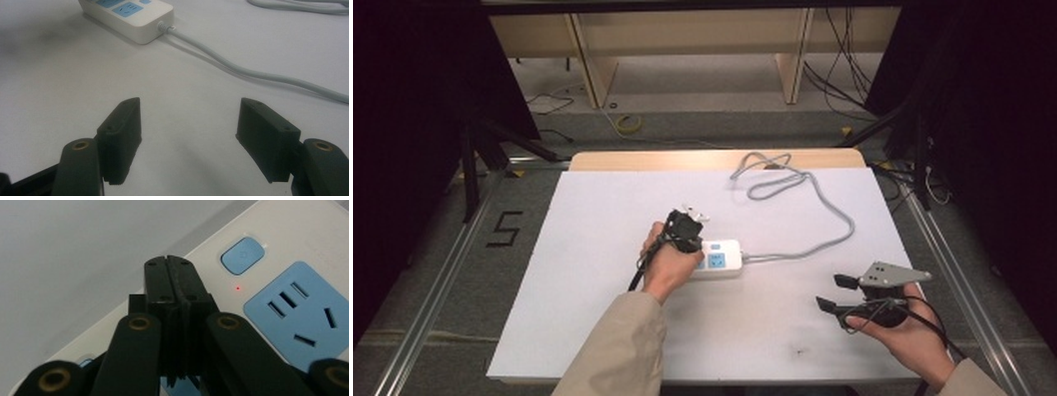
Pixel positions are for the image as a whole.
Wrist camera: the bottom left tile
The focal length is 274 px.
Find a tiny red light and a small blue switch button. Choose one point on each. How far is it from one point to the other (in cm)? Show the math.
Tiny red light: at (237, 288), depth ≈ 11.4 cm
Small blue switch button: at (244, 257), depth ≈ 11.9 cm
Offset in the image plane ≈ 1.4 cm
Depth offset = 11.9 - 11.4 = 0.5 cm
Straight-line distance = sqrt(offset in the image plane^2 + depth offset^2) = sqrt(1.4^2 + 0.5^2) = 1.5 cm
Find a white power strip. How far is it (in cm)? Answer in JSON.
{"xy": [319, 235], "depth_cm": 12.0}
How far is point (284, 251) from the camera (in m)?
0.119
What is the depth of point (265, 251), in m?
0.119
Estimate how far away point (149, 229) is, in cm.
16.3
